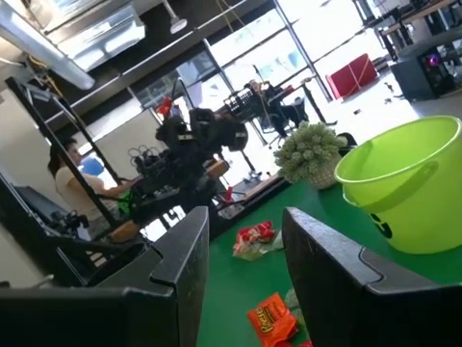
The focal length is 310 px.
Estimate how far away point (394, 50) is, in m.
3.517
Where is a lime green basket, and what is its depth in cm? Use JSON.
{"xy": [405, 177], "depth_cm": 31.3}
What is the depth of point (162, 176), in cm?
79.7
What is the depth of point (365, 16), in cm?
372.9
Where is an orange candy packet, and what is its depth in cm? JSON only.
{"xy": [270, 317], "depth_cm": 38.6}
